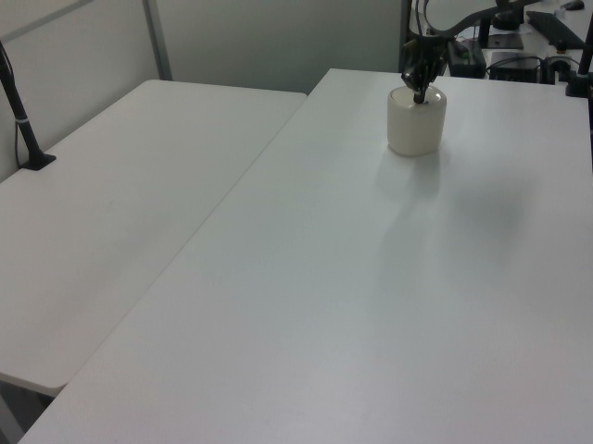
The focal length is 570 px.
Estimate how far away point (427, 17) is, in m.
1.06
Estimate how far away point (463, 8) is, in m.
1.01
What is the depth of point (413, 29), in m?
1.20
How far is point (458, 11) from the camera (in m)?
1.02
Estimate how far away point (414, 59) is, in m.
1.25
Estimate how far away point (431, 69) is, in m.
1.28
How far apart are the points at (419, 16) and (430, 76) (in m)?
0.16
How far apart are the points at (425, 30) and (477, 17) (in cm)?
18.4
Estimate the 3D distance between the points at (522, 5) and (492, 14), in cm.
5.2
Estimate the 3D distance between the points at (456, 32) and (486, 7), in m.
0.08
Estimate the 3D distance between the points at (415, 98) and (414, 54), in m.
0.13
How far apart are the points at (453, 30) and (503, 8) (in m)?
0.10
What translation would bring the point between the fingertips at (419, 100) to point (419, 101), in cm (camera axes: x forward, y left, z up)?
-1.1, 0.2, -0.5
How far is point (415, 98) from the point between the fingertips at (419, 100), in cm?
1.7
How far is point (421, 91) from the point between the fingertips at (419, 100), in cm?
3.4
